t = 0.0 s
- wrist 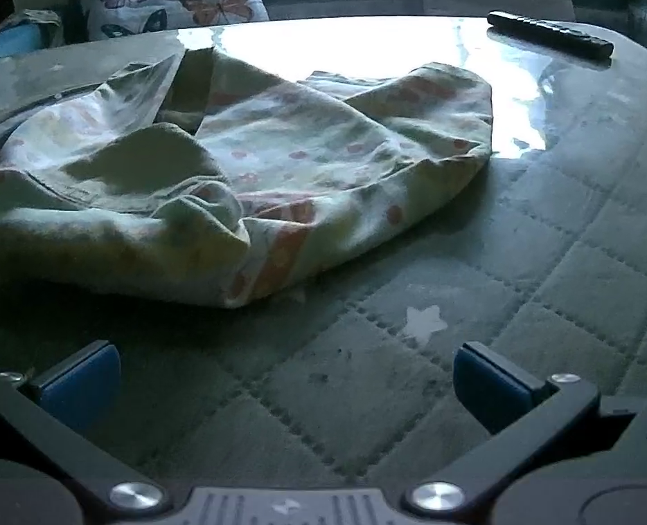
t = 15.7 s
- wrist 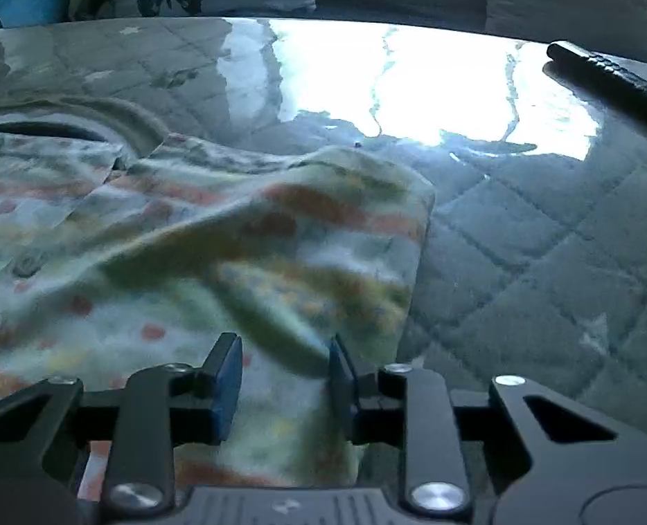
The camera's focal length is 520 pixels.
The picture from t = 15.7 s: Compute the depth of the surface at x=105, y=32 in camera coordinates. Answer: Estimated at 44.5 centimetres.
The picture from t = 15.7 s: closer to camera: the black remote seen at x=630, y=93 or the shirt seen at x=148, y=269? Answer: Going with the shirt.
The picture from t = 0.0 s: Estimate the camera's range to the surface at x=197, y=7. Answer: Estimated at 152.0 centimetres.
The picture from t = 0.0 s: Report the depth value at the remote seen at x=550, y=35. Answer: That's 51.9 centimetres.
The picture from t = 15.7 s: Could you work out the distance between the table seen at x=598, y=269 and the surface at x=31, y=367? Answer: Around 24.6 centimetres, point to point.
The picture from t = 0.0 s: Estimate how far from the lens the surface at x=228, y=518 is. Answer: The camera is 5.4 centimetres from the surface at x=228, y=518.
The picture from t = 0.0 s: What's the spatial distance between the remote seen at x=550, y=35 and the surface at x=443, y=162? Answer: That's roughly 40.4 centimetres.
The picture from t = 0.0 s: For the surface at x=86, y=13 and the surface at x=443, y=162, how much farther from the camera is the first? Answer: Around 127.4 centimetres, I think.
